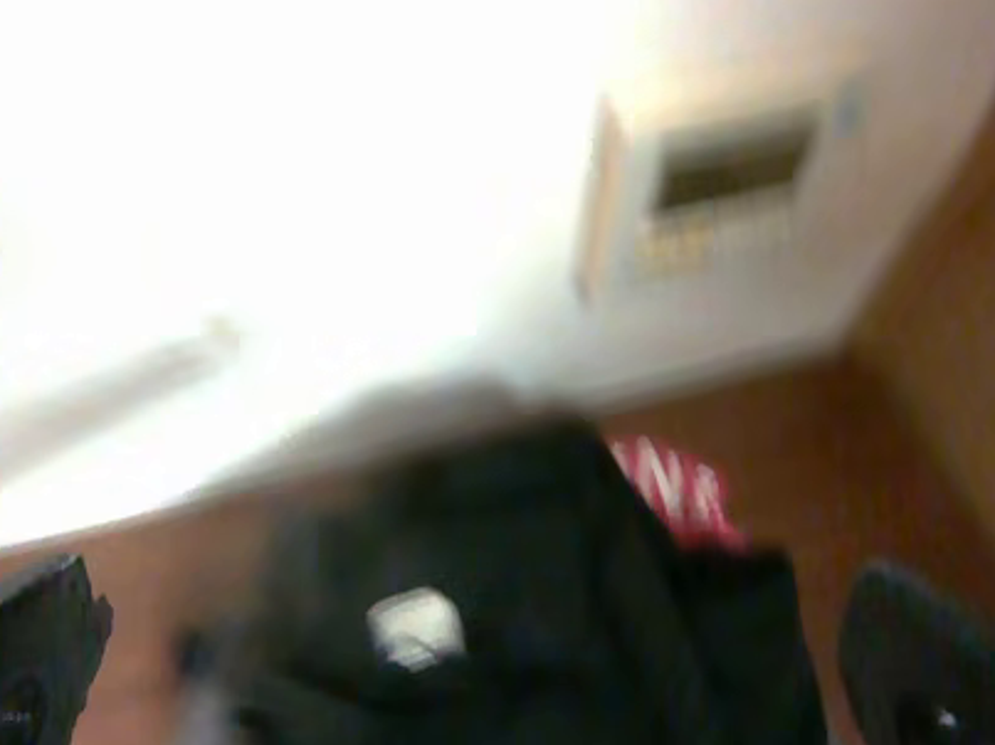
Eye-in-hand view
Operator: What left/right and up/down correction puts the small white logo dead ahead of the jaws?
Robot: left: 0.026 m, down: 0.206 m
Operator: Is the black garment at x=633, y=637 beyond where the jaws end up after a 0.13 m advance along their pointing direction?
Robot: yep
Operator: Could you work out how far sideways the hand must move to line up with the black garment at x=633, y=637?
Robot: right: 0.067 m
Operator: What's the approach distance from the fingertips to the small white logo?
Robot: 0.192 m
